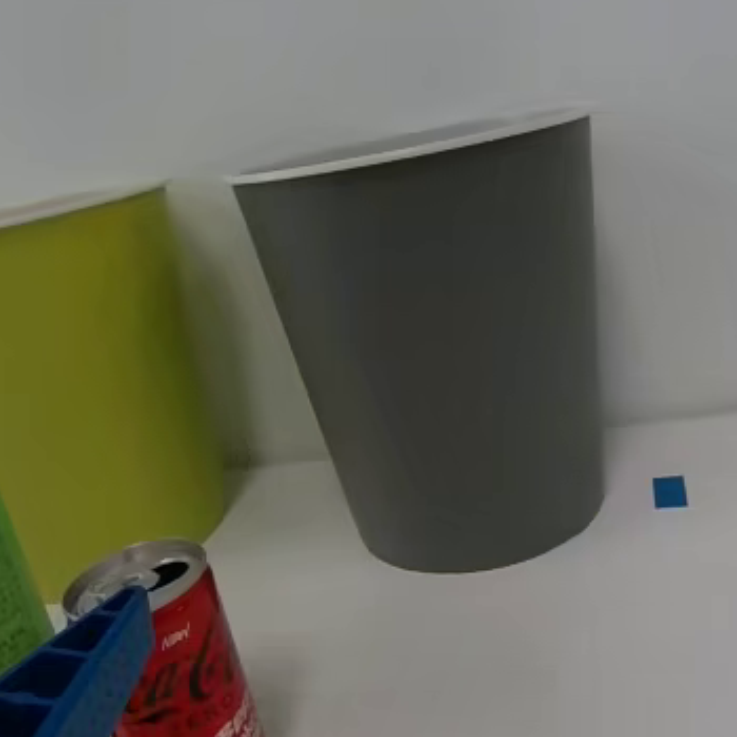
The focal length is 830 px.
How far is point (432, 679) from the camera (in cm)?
38.0
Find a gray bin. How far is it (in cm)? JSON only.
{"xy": [443, 333], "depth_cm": 40.4}
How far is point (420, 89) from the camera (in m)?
0.543
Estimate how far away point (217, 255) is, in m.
0.600
